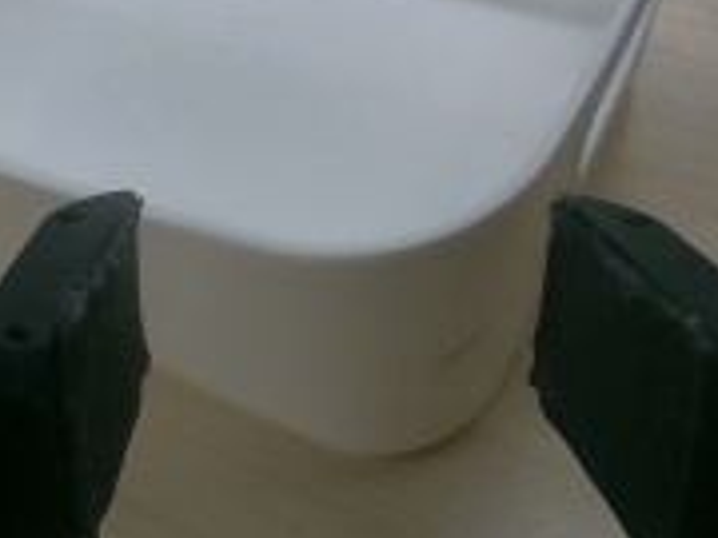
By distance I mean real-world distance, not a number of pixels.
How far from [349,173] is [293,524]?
107 mm

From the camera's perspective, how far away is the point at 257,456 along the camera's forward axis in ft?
0.708

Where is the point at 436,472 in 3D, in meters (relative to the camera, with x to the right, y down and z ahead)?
(0.018, 0.047, 0.212)

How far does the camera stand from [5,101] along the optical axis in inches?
11.57

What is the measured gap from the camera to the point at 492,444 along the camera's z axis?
0.706ft

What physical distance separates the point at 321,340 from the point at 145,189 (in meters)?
0.127

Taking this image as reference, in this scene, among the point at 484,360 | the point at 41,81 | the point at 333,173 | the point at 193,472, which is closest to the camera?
the point at 484,360

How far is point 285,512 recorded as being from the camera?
20.8 centimetres

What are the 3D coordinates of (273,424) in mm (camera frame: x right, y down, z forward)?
(-22, 39, 220)

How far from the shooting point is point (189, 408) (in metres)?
0.224

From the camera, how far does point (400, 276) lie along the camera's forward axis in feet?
0.449

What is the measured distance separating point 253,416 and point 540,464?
7.0 cm

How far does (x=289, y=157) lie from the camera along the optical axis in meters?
0.271

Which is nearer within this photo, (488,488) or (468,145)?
(488,488)

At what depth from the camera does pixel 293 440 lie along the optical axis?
0.217m

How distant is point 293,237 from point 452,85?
3.06 inches

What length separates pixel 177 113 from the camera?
28.5 centimetres

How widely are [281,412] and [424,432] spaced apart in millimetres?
32

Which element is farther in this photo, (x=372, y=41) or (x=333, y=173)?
(x=372, y=41)

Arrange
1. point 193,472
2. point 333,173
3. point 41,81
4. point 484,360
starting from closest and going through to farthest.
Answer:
point 484,360 < point 193,472 < point 333,173 < point 41,81

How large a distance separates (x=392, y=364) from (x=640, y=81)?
0.159 meters

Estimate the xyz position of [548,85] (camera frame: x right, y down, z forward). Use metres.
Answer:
(0.060, -0.059, 0.282)

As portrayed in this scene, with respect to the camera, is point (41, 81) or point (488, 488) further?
point (41, 81)
